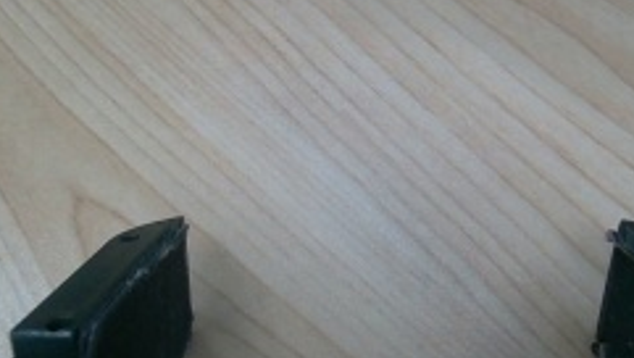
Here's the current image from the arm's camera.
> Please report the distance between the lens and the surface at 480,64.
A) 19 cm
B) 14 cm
B
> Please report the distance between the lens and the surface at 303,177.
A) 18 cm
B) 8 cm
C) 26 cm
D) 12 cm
D
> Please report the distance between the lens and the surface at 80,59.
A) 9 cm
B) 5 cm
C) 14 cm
C
